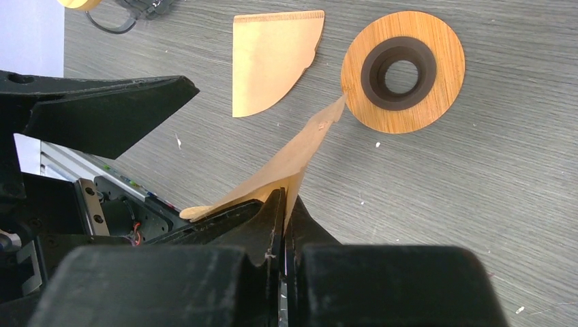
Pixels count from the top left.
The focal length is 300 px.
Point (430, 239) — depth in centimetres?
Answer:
27.8
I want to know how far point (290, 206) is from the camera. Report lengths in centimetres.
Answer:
11.7
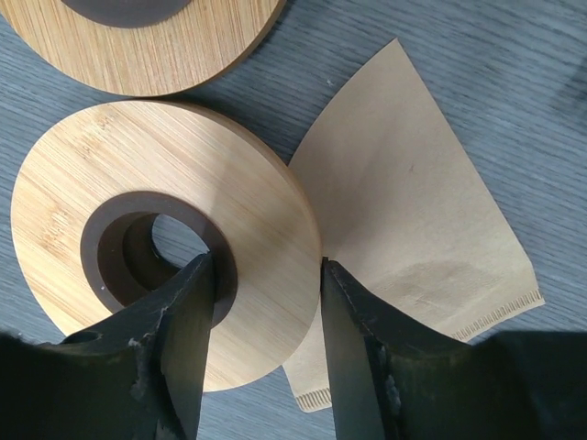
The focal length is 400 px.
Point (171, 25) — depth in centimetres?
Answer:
11.2
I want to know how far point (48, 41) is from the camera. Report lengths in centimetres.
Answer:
11.8
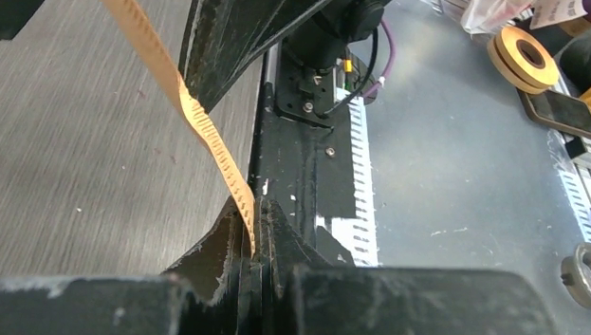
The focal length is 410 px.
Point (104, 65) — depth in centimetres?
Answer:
36.6
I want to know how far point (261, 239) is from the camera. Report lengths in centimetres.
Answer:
9.9
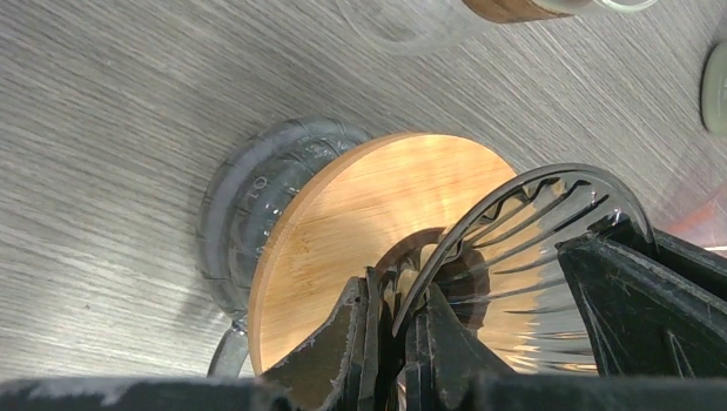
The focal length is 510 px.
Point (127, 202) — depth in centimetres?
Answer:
22.3
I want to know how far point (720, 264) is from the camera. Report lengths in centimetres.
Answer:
14.2
